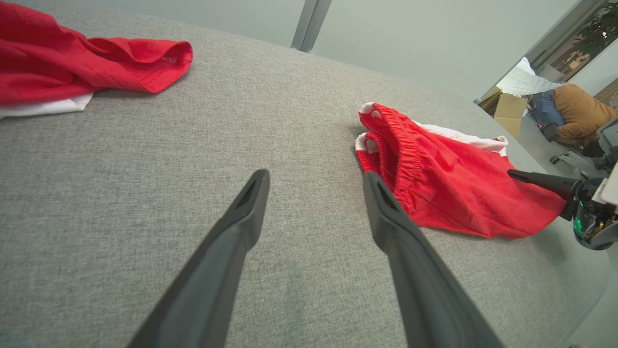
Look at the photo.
When the spot at pixel (x=113, y=226) and the spot at pixel (x=286, y=225) are compared by distance to the camera, the closer is the spot at pixel (x=113, y=226).
Going straight from the spot at pixel (x=286, y=280) to the spot at pixel (x=272, y=330) covers 1.1 in.
The Euclidean distance from the spot at pixel (x=286, y=225) to the spot at pixel (x=215, y=171) measures 2.4 in.
